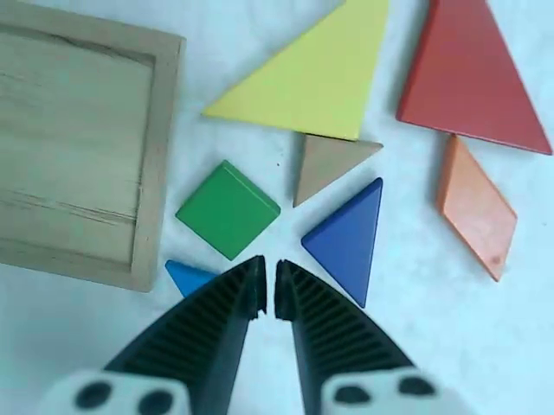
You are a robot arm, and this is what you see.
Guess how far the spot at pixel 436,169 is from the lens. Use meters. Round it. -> 0.18
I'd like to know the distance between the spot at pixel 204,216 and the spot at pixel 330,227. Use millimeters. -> 59
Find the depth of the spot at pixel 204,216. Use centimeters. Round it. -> 18
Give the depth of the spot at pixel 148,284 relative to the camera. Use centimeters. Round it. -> 21
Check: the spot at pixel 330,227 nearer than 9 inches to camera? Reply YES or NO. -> YES.
